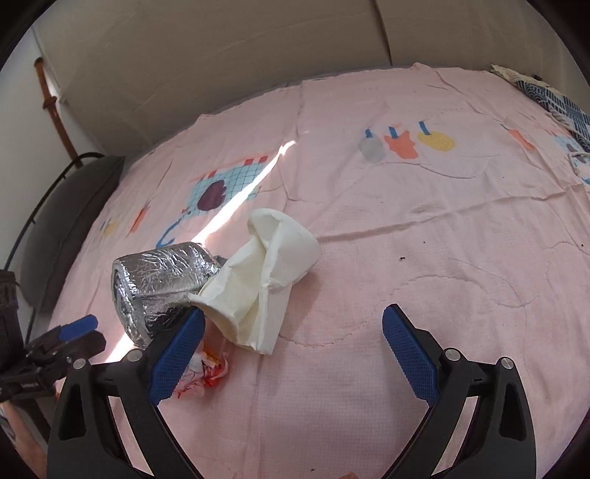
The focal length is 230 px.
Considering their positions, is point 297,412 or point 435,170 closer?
point 297,412

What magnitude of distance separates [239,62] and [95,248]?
23.99 inches

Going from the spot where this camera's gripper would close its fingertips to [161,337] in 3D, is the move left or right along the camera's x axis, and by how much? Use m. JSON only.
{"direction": "left", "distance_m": 0.054}

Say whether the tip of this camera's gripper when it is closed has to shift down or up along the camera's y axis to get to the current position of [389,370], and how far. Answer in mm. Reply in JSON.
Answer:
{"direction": "down", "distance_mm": 30}

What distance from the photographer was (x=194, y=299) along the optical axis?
10.7 cm

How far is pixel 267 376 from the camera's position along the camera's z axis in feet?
0.398

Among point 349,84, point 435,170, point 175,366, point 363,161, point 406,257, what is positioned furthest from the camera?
point 349,84

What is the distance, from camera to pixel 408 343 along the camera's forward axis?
0.079 metres

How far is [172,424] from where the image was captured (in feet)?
0.374

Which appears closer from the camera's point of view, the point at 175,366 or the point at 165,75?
the point at 175,366

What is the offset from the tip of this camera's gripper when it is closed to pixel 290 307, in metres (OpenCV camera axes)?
(-0.001, 0.003, 0.016)

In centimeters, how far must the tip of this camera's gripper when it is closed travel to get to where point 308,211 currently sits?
8.9

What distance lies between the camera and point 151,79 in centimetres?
48.9

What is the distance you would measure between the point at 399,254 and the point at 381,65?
60.7 centimetres

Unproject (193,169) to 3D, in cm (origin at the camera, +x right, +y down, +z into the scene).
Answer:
(-16.4, -13.1, 34.9)

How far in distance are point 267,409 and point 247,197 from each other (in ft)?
0.646

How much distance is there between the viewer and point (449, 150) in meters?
0.176

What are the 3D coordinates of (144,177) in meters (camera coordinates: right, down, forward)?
(-0.363, -0.171, 0.467)

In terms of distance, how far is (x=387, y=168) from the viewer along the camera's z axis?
189 millimetres

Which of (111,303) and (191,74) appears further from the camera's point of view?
(191,74)

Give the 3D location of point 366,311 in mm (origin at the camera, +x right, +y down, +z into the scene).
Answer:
(46, 39, 126)

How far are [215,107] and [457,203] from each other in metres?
0.718

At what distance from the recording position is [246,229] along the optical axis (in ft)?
0.671

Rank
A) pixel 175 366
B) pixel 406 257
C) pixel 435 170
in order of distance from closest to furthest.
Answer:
pixel 175 366, pixel 406 257, pixel 435 170

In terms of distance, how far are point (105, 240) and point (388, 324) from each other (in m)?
0.510

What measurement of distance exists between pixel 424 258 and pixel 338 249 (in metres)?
0.061

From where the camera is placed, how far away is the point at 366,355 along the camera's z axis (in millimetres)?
111
